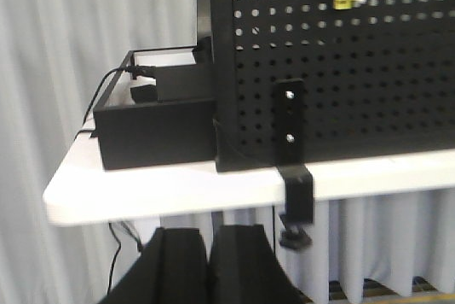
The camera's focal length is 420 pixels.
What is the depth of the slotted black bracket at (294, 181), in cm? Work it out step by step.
Actual size ≈ 17.9 cm
Edge pixels: (289, 80), (298, 249)
Size in the image = √((298 - 289)² + (249 - 80)²) = 169 px
Depth = focal length · actual size / size in the image = 420 · 17.9 / 169 = 44.5 cm
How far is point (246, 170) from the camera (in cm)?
45.1
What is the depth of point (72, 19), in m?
1.074
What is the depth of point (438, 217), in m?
1.325
